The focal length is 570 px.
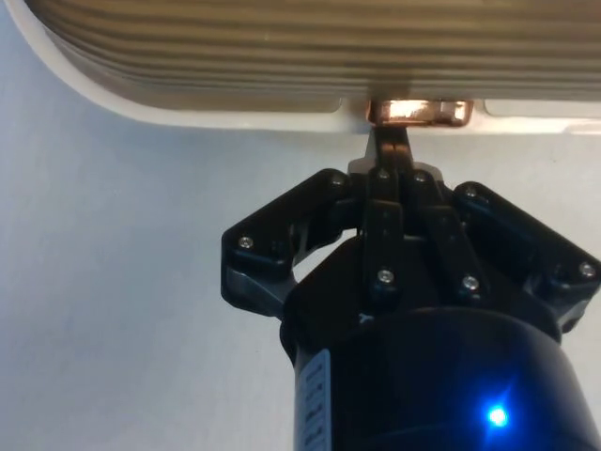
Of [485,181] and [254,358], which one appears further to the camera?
[254,358]

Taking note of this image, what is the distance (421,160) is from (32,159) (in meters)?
0.28

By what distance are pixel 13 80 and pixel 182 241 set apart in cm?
15.8

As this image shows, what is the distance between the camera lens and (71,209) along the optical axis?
16.77 inches

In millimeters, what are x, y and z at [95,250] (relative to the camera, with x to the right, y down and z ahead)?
(-158, 11, 438)

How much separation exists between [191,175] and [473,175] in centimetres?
20.6

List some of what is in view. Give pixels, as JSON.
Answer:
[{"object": "small copper handle", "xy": [418, 112]}]

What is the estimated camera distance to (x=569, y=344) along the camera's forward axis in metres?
0.47

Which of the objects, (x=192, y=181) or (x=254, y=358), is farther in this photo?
(x=254, y=358)

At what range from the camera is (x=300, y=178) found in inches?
16.44

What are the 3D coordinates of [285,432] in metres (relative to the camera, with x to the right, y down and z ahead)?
(-0.014, 0.174, 0.506)

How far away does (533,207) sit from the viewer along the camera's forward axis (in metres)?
0.43

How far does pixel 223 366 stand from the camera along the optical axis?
0.48 m

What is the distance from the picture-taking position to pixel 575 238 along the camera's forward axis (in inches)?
17.19

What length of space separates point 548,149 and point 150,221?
11.60 inches

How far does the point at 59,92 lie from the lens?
39.4cm

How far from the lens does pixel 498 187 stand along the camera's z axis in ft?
1.38

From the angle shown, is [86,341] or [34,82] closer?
[34,82]
